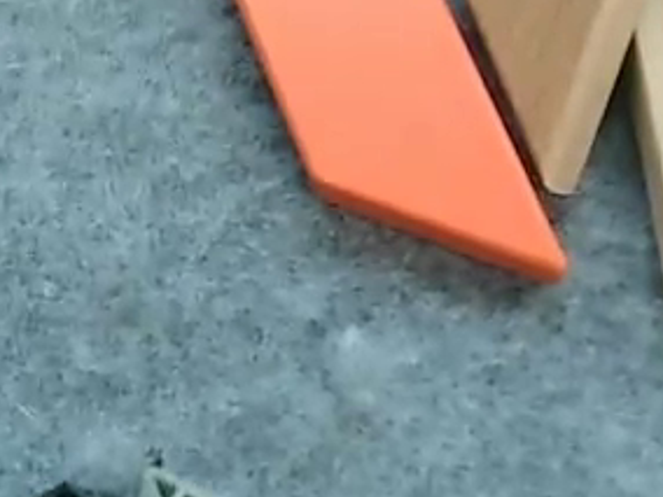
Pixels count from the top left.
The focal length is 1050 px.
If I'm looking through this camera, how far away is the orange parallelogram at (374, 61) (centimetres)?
Approximately 14.7 cm
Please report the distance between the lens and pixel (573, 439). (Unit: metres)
Approximately 0.143 m
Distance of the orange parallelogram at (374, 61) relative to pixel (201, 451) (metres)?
Approximately 0.058 m
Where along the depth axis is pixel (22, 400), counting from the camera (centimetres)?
Approximately 14.8 cm
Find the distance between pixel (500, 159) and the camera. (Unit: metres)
Approximately 0.144 m
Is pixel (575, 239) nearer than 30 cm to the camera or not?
Yes
